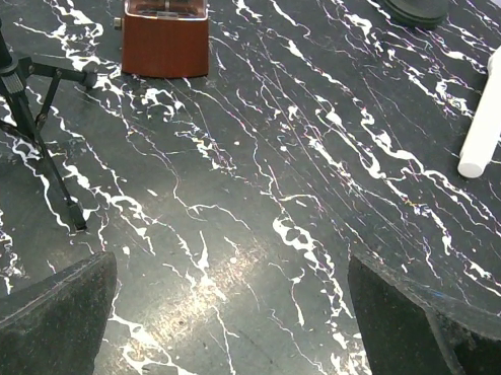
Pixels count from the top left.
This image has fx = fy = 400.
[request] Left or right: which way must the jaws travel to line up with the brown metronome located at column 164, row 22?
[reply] Left
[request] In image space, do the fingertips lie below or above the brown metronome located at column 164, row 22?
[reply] Below
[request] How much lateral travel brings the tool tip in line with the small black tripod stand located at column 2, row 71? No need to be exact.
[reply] Left 16 centimeters
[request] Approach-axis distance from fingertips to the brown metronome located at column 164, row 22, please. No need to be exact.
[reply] 30 centimeters
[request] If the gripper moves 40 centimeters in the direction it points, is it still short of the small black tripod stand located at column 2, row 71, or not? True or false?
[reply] False
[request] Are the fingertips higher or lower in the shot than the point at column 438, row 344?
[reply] Higher
